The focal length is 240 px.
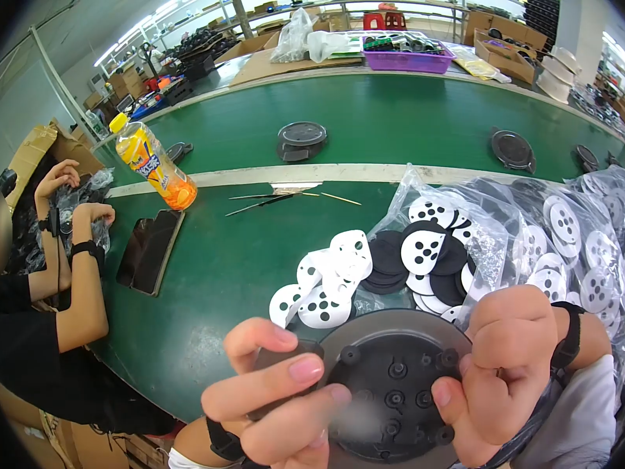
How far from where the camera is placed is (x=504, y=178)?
266 mm

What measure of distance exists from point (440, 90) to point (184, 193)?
0.71 meters

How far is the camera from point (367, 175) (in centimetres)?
35.6

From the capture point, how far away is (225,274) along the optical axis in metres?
0.32

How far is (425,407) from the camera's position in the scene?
7.7 cm

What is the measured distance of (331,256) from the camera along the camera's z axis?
0.930ft

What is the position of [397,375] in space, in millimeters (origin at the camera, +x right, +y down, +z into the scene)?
(38, 64, 90)

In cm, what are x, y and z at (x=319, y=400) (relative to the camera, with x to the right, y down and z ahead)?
(0.2, 6.5, 7.8)

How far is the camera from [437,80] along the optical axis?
0.54m

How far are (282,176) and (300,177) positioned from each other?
0.105 ft

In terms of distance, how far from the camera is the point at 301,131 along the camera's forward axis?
1.392 feet

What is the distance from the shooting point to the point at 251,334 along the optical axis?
0.09 m

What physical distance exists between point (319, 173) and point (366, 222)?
0.389 feet

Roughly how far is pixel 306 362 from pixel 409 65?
27.32 inches

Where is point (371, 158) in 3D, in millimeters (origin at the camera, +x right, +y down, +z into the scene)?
(165, -215, 643)

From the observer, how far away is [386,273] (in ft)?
0.88

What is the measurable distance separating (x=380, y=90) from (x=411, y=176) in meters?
0.53

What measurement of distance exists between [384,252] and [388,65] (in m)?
0.54
